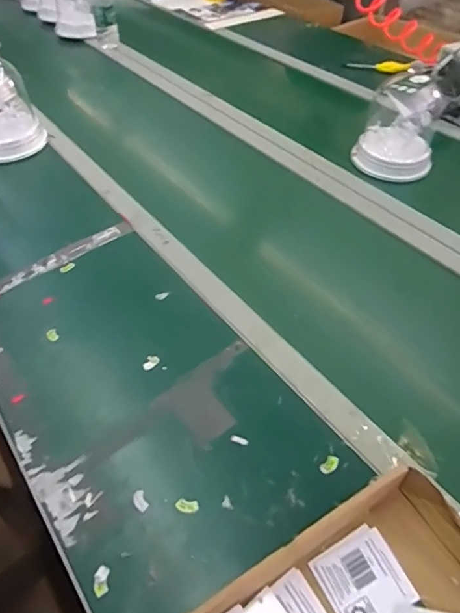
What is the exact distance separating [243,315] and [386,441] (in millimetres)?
233

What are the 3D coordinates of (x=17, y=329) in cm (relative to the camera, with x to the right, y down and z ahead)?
(-29.5, 2.8, 65.2)

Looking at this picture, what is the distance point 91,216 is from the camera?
2.648ft

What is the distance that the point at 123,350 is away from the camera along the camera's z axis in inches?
24.88

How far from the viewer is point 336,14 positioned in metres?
1.58

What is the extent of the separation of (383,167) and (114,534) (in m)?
0.78

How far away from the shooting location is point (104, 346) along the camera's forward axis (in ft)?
2.10

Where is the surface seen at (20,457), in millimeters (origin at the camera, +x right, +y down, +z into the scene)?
(-233, 163, 541)

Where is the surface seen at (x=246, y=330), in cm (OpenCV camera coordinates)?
(2.2, 2.8, 63.9)

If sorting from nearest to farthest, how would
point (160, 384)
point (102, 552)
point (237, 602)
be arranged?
1. point (237, 602)
2. point (102, 552)
3. point (160, 384)

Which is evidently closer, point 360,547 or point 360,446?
point 360,547

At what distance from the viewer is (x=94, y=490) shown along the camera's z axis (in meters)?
0.52

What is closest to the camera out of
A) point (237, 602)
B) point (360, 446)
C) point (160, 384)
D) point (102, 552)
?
point (237, 602)

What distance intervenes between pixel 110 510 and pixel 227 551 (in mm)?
126

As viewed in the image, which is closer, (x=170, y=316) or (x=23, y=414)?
(x=23, y=414)

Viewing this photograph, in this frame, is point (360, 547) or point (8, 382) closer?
point (360, 547)

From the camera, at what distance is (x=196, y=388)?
1.945 feet

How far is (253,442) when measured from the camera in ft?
1.82

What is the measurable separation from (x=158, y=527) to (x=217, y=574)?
0.07m

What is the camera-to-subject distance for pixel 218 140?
1.42 metres

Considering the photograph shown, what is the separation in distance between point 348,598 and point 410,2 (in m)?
1.87

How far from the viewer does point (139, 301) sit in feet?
2.25

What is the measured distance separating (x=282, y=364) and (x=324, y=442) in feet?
0.35
